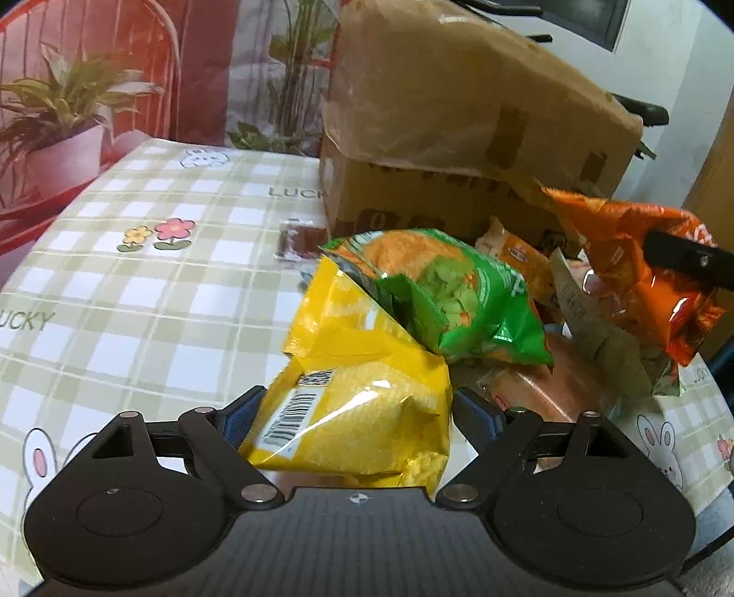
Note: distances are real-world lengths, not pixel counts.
(1) How far do you reckon pixel (457, 255) is from pixel (491, 455)? A rough figure will do. Spell it out.
Solution: Thirteen centimetres
(2) Give the depth of pixel (457, 255) relative to the camera. A rough figure will do. Spell it out.
Solution: Eighteen centimetres
(3) Depth-wise, which is further back, pixel (491, 455) or pixel (325, 147)?
Solution: Pixel (325, 147)
(4) At what distance from the camera does pixel (594, 315) appear? A rough figure will do. Spell it out.
Solution: Twenty-two centimetres
(5) Taking depth into account, what's the distance between pixel (594, 315) and pixel (325, 147)? A rough figure will do. Spell it out.
Solution: Thirty-three centimetres
(6) What distance is pixel (108, 87) from the camera at? A rough figure will do. Spell it out.
Solution: Thirty-three centimetres
